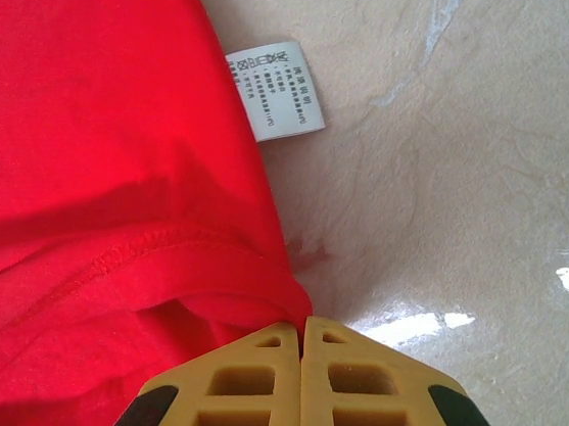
the white care label grasp width = 2.5 centimetres
depth reading for the white care label = 13.2 centimetres
